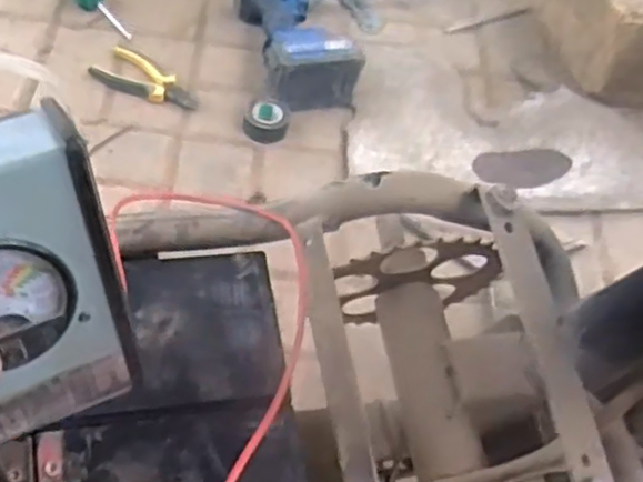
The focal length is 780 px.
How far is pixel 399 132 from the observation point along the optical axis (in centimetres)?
98.0

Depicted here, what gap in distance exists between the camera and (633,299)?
40.4 cm

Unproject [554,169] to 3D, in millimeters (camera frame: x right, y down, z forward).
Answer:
(268, -83, 959)

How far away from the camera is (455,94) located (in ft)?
3.445

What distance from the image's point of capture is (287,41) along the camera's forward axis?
0.964 meters

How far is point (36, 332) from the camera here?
0.324 metres

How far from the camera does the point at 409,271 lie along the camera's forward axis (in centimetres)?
48.9

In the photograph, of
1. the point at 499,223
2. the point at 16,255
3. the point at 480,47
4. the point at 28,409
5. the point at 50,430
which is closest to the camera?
the point at 16,255

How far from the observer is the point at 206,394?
436 mm

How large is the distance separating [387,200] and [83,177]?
0.206 meters

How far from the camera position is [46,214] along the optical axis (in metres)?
0.299

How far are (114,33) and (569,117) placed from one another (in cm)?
58.3

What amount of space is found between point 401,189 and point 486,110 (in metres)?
0.626

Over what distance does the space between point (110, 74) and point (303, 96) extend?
24.8 cm

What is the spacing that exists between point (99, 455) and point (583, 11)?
0.886m

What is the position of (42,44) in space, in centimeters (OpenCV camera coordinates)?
(-37.0, -26.1, 100.0)

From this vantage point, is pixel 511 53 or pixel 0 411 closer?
pixel 0 411

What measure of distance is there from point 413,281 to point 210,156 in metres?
0.481

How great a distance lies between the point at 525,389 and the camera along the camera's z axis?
44.9 centimetres

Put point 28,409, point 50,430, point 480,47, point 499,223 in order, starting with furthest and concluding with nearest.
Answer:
point 480,47, point 499,223, point 50,430, point 28,409

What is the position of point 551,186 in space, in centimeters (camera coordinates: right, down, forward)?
(26.3, -6.3, 95.5)

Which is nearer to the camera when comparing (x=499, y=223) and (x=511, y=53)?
(x=499, y=223)

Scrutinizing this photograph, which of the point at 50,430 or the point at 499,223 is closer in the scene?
the point at 50,430
